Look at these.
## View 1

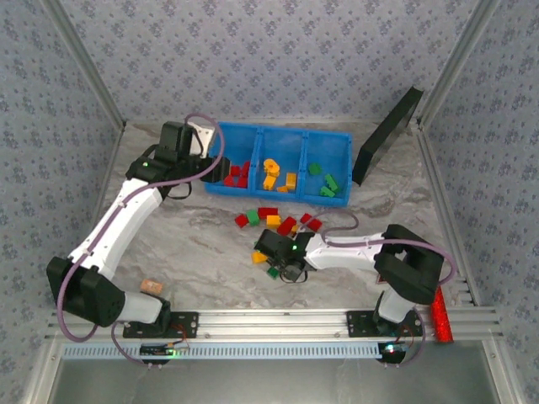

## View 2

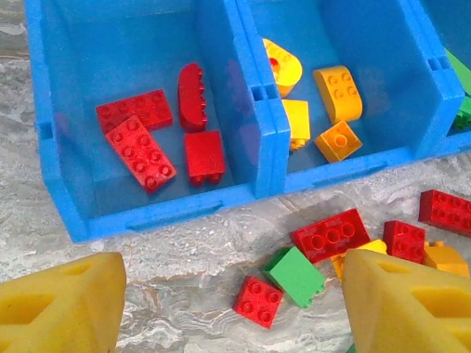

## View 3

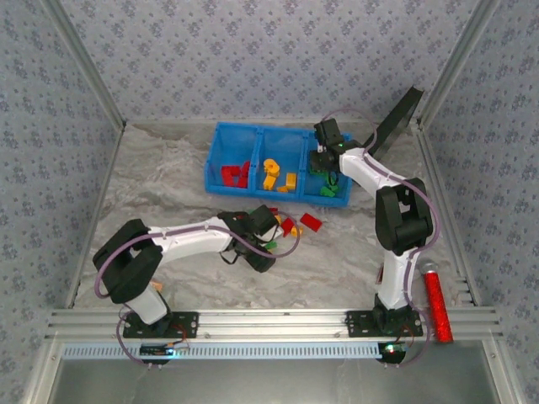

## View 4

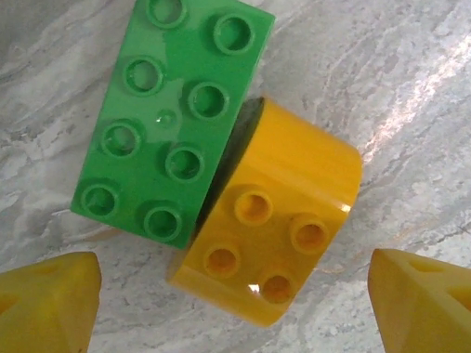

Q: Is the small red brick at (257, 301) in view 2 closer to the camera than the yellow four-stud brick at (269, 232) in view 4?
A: No.
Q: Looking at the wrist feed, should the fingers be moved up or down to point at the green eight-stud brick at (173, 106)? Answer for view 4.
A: Up.
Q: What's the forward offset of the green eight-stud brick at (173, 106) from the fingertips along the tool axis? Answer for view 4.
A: 1.2 cm.
